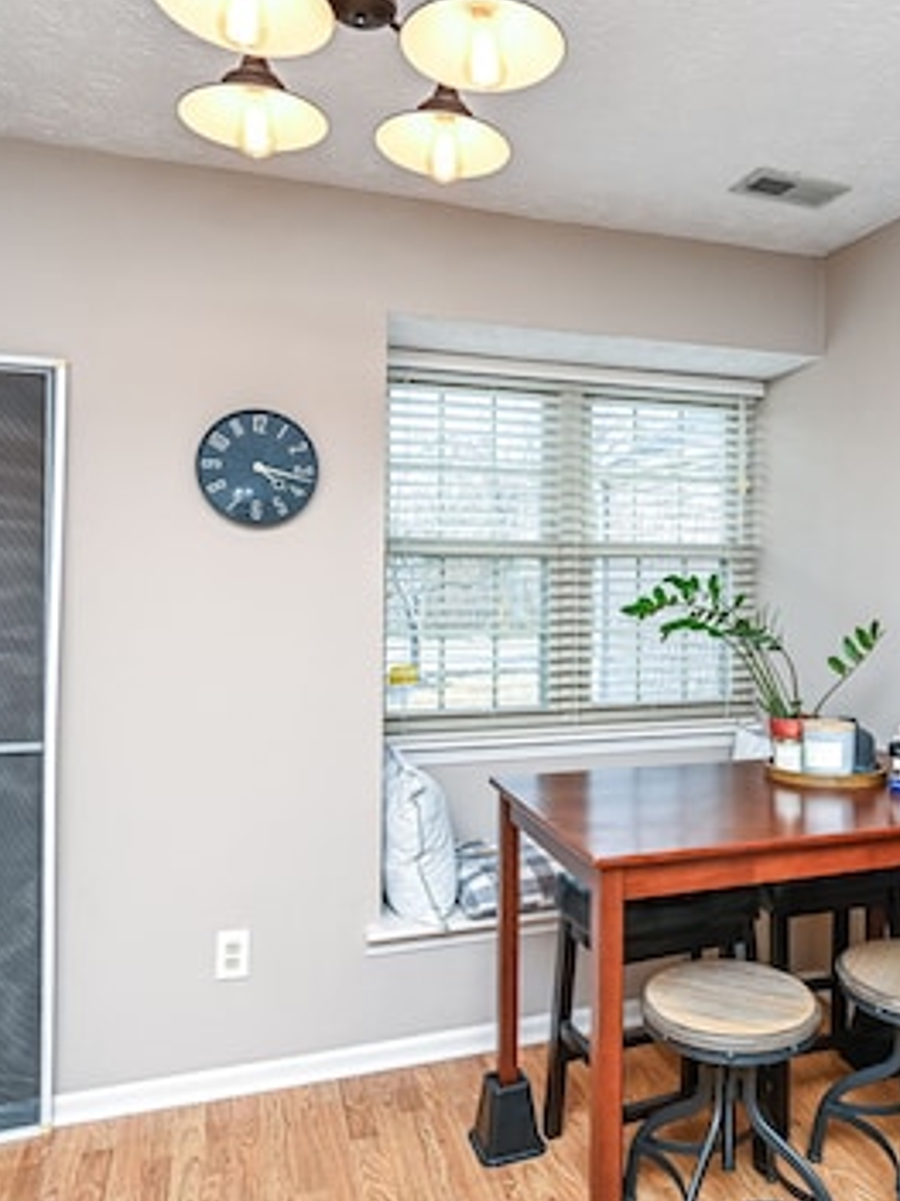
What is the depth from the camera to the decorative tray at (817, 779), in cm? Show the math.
Opposite edges: (766, 777), (885, 780)
Actual size parallel to the image plane ≈ 29.5 cm
Size in pixels = √((885 − 766)² + (780 − 777)²) = 119 px
Focal length ≈ 970 px
Depth = focal length × actual size / size in pixels = 970 × 29.5 / 119 = 240.5 cm
